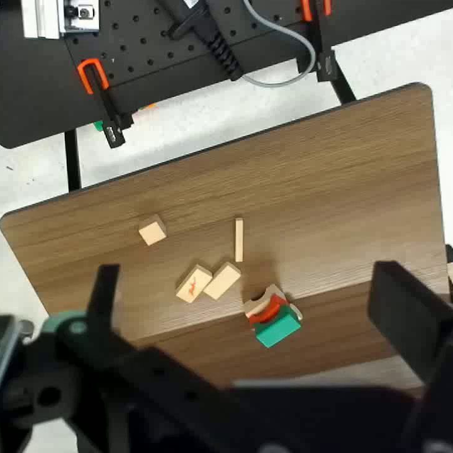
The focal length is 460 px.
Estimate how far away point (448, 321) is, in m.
0.124
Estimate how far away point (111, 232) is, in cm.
70.2
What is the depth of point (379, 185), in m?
0.659
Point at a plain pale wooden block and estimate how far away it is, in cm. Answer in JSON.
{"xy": [240, 221], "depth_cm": 68.6}
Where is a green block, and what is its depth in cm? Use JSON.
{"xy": [274, 331], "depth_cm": 68.6}
